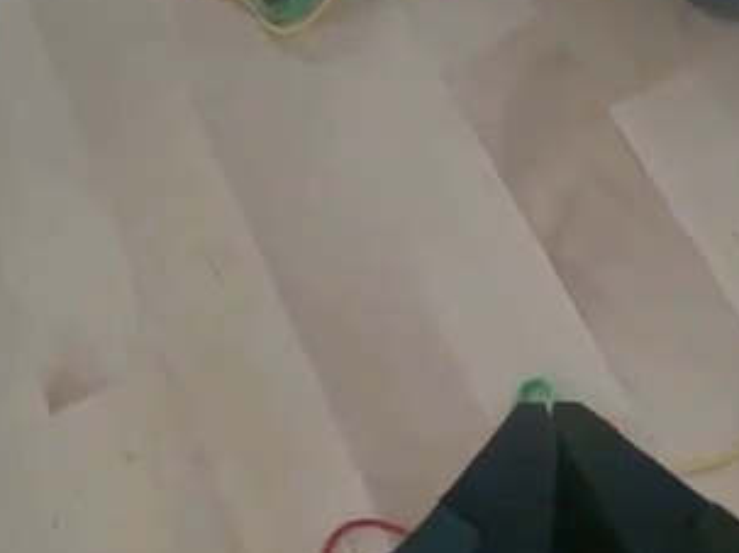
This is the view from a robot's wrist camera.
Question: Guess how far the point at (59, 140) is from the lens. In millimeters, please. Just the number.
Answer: 341

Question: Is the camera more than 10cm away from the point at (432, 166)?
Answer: Yes

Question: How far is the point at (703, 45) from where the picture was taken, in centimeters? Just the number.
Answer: 29.5

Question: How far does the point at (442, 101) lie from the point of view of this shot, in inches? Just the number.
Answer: 12.2

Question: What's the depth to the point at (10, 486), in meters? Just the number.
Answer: 0.296

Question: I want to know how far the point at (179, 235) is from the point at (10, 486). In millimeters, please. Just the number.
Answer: 109

